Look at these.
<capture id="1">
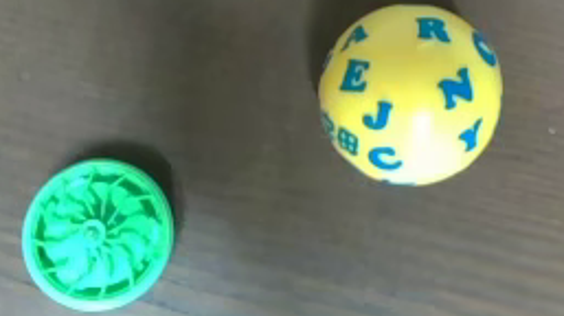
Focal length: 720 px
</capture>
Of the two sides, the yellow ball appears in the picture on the right.
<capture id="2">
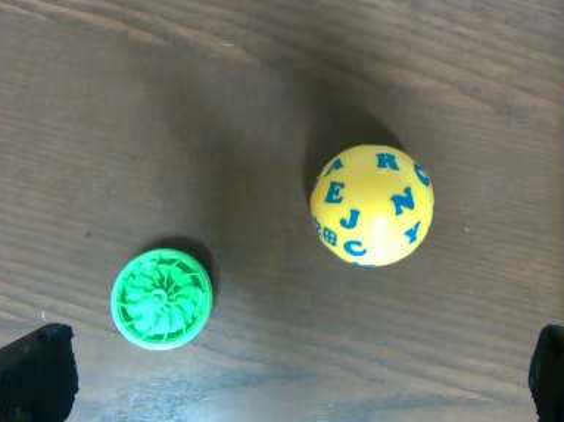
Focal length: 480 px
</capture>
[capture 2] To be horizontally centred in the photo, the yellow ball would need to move left.
